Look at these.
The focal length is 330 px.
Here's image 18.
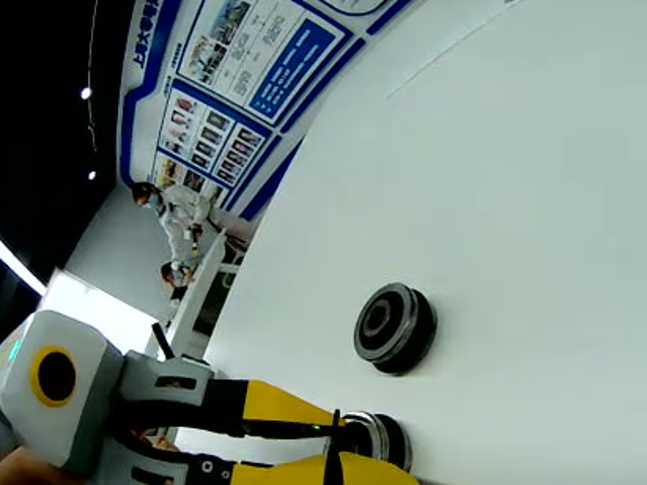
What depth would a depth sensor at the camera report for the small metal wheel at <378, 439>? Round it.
0.1m

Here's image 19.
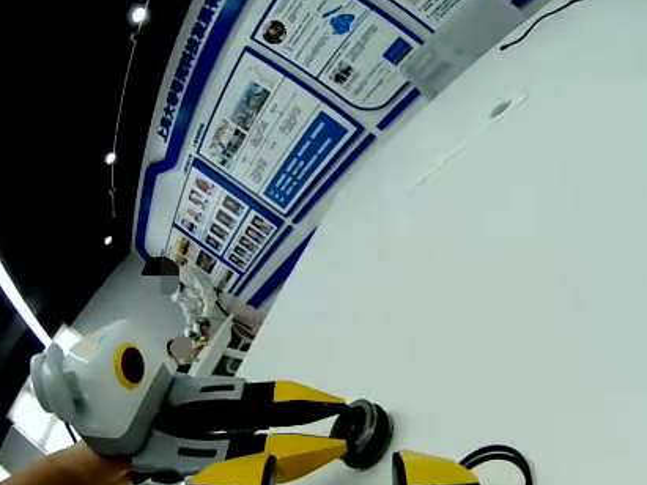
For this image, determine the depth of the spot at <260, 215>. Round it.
3.1m

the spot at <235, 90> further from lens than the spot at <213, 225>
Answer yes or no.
No

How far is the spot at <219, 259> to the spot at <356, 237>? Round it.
3.3m

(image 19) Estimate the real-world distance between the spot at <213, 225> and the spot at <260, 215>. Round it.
0.6m

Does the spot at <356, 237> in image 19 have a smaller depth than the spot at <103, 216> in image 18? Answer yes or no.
Yes

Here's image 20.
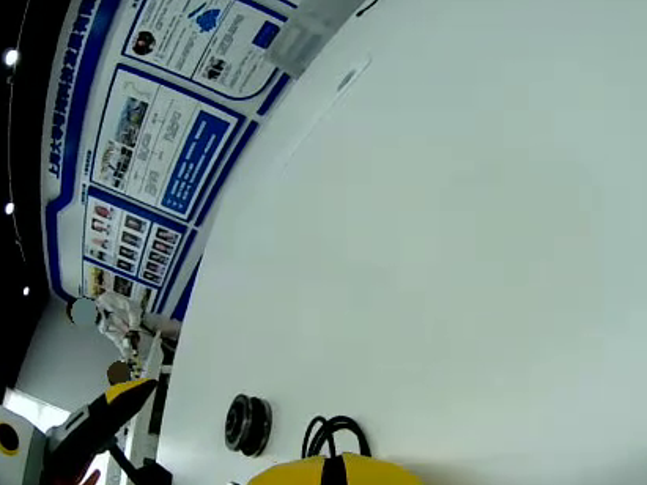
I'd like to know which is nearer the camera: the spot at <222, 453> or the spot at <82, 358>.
The spot at <222, 453>

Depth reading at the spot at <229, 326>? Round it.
0.4m

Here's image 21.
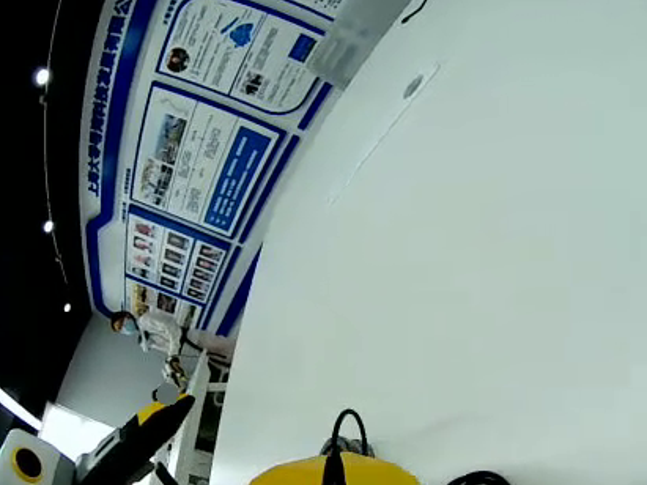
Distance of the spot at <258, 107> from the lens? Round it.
2.1m

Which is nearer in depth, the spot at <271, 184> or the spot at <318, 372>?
The spot at <318, 372>

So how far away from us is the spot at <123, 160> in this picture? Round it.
2.3m

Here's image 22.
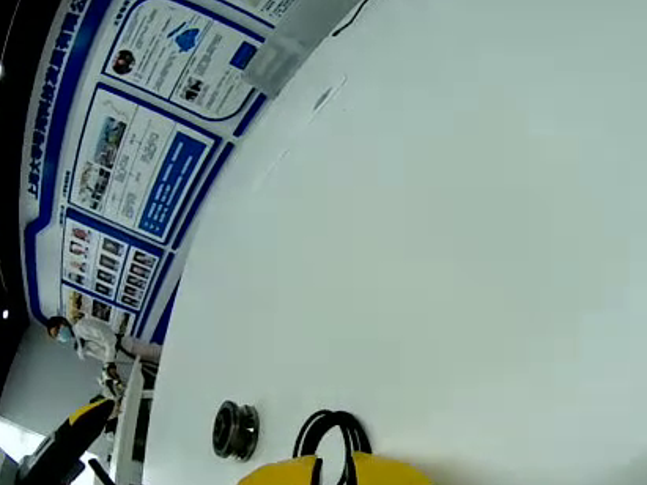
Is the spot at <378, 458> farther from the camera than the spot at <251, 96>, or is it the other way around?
The spot at <251, 96>

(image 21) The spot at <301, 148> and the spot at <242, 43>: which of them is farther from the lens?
The spot at <301, 148>

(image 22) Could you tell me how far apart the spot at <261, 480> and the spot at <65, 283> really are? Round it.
3.9m

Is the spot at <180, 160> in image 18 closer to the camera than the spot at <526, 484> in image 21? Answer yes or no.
No

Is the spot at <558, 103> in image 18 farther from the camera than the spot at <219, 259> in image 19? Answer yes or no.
No

